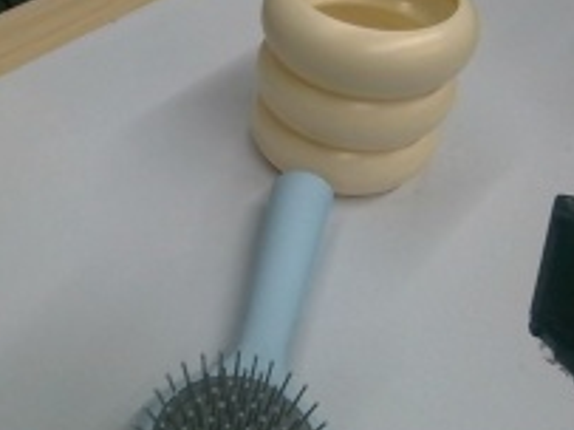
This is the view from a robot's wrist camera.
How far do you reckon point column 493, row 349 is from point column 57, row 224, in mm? 214mm
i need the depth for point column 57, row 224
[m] 0.301m
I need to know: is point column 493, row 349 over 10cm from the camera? Yes
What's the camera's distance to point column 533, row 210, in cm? 35.6cm
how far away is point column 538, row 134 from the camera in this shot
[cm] 40.0cm
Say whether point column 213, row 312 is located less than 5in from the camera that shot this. No
